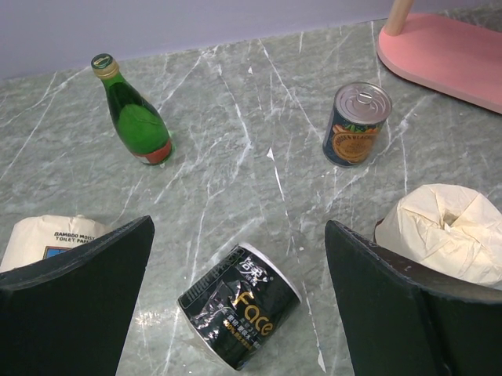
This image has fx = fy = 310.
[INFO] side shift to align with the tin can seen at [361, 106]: Right: 14.9 cm.
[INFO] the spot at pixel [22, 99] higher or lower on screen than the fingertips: Higher.
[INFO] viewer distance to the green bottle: 42.5 cm.
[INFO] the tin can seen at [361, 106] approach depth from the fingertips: 26.1 cm.
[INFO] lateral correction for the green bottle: Left: 15.0 cm.
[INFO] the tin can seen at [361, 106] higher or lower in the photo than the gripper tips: Higher.
